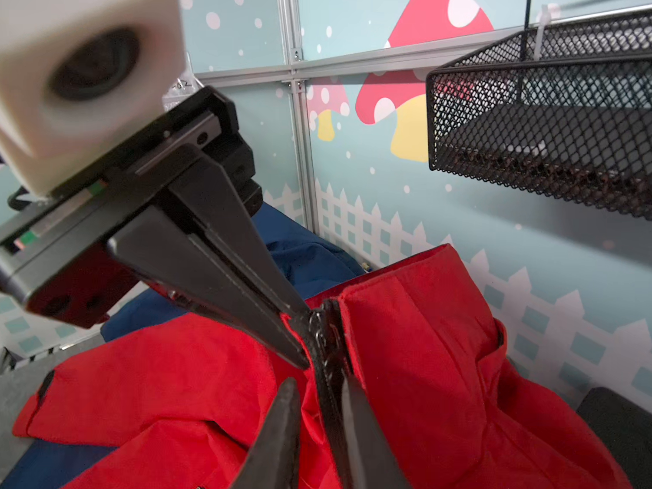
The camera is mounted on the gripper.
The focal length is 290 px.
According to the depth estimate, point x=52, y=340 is 62.9 centimetres from the camera.
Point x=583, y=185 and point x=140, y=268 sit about 25.5 centimetres from each other.
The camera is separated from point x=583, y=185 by 19.4 centimetres.
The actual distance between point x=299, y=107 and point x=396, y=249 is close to 41.2 centimetres.
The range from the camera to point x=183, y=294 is 10.4 centimetres.
